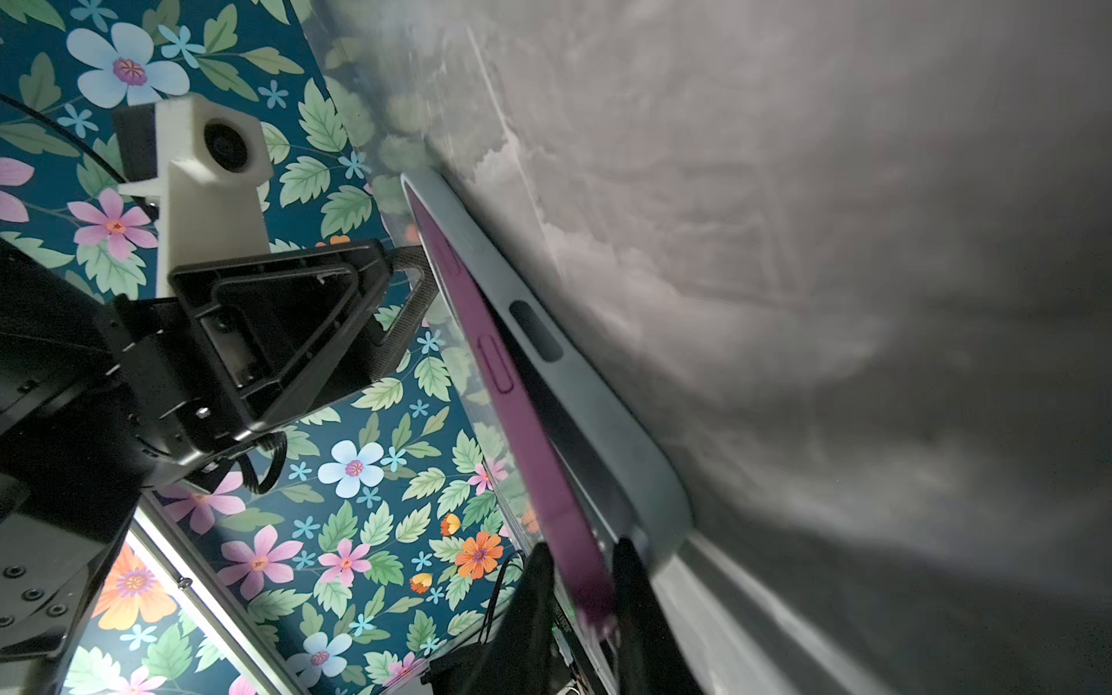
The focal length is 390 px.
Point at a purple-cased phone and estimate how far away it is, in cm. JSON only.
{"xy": [542, 471], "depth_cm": 8.2}
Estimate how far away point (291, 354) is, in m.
0.166
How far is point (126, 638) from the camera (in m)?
0.508
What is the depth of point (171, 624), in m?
0.527
